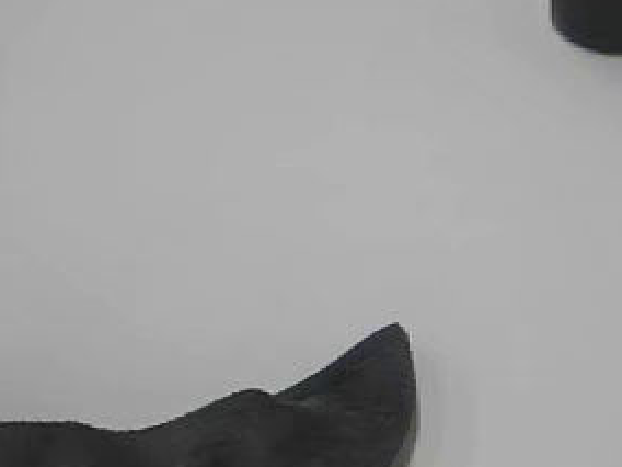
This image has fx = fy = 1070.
**Question:** how far away is the surface at [553, 101] from the camera in this shot
Give it in millimetres. Roughly is fine. Tell me briefly.
**Answer:** Estimated at 439mm.

**Question:** Estimate depth: the surface at [607, 115]. Give it in millimetres. Roughly is fine. Tell me briefly.
**Answer:** The depth is 430mm.

**Question:** What's the camera's distance to the surface at [425, 404]? Give it in millimetres. Roughly is fine. Tell me briefly.
**Answer:** Around 350mm.

**Question:** Please tell me the depth of the surface at [167, 391] as seen from the camera. Give it in millimetres. Roughly is fine. Tell me briefly.
**Answer:** Somewhere near 368mm.

